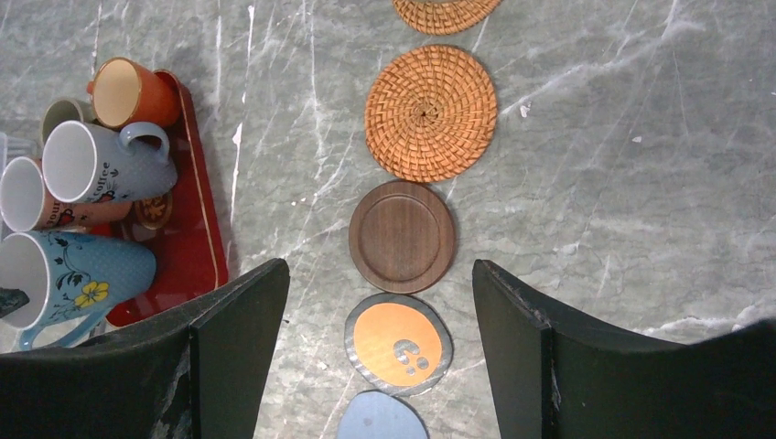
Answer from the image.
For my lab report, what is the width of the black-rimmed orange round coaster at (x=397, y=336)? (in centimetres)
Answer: 8.7 cm
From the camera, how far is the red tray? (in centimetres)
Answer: 40.9 cm
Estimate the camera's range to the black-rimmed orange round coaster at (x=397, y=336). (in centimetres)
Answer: 32.0 cm
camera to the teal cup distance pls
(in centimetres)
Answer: 33.6 cm
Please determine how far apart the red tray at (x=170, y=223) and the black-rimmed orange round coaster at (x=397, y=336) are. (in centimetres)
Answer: 26.7 cm
